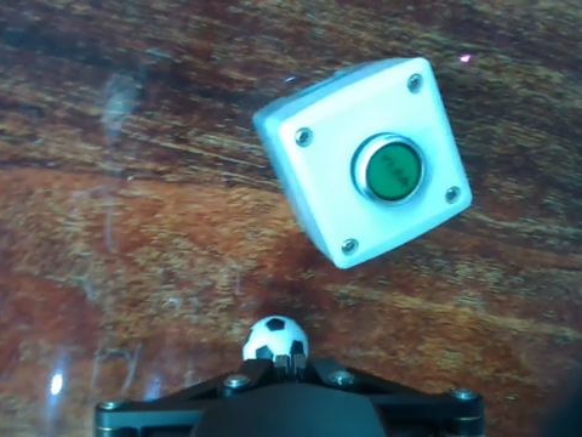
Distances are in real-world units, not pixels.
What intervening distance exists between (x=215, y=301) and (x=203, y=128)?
0.096 metres

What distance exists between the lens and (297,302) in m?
0.319

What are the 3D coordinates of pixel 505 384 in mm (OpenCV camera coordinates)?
(143, 111, 367)

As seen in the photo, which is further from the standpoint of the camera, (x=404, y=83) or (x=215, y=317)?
(x=215, y=317)

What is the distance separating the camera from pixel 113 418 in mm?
113

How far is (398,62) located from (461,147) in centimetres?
10.3

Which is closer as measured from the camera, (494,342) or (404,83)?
(404,83)

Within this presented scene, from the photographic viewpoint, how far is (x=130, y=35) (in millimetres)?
265

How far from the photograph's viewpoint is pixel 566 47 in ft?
1.041

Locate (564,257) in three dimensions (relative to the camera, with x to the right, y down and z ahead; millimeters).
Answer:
(177, 25, 353)

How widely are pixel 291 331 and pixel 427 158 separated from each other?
0.120 metres

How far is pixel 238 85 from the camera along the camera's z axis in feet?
0.925

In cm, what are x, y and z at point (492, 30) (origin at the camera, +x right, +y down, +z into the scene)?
(11.3, -10.5, 30.5)

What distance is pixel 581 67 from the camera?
322 millimetres

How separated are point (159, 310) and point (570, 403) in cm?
29.2

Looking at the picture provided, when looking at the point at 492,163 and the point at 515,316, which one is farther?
the point at 515,316

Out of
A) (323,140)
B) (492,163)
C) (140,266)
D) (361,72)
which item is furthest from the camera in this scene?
(492,163)

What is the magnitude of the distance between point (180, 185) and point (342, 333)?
132 millimetres

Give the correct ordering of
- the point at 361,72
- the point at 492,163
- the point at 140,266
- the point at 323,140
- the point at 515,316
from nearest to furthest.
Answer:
the point at 323,140
the point at 361,72
the point at 140,266
the point at 492,163
the point at 515,316

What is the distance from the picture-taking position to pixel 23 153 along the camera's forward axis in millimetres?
267

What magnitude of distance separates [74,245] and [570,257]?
30.1 centimetres

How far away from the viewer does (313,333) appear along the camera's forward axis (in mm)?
326

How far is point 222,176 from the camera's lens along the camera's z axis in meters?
0.292
